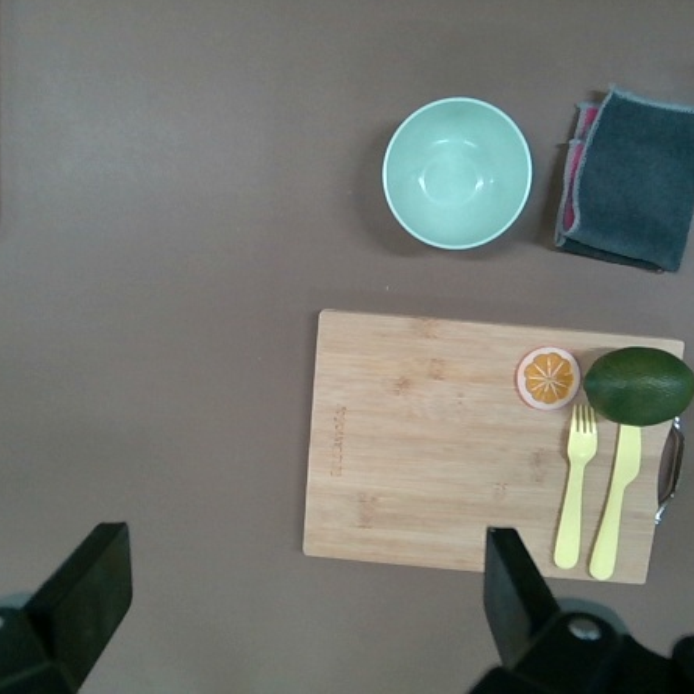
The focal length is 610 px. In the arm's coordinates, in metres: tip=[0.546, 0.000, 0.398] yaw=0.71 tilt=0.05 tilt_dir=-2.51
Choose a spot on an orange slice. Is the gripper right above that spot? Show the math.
Orange slice: at (548, 375)
Spot straight below the gripper: (358, 339)
Offset right in the image ~ 0.171 m
Offset up in the image ~ -0.032 m
Image right, in the arm's axes = (cos(yaw), sin(yaw)) = (cos(0.71), sin(0.71)) = (0.758, 0.652)
Image up, in the arm's axes = (-sin(yaw), cos(yaw)) = (-0.652, 0.758)
Move = offset right * image right + offset up * image up = 0.171 * (0.758, 0.652) + (-0.032) * (-0.652, 0.758) = (0.150, 0.087) m
New position = tip + move = (0.546, 0.000) + (0.150, 0.087) = (0.696, 0.087) m
Distance to move = sqrt(0.150**2 + 0.087**2) = 0.173 m
Lined up (within 0.02 m)? 0.173 >= 0.02, so no
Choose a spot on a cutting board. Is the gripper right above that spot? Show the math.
Cutting board: at (431, 453)
Spot straight below the gripper: (358, 339)
Offset right in the image ~ 0.066 m
Offset up in the image ~ -0.107 m
Image right, in the arm's axes = (cos(yaw), sin(yaw)) = (cos(0.71), sin(0.71)) = (0.758, 0.652)
Image up, in the arm's axes = (-sin(yaw), cos(yaw)) = (-0.652, 0.758)
Move = offset right * image right + offset up * image up = 0.066 * (0.758, 0.652) + (-0.107) * (-0.652, 0.758) = (0.120, -0.038) m
New position = tip + move = (0.546, 0.000) + (0.120, -0.038) = (0.666, -0.038) m
Distance to move = sqrt(0.120**2 + (-0.038)**2) = 0.126 m
Lined up (within 0.02 m)? 0.126 >= 0.02, so no
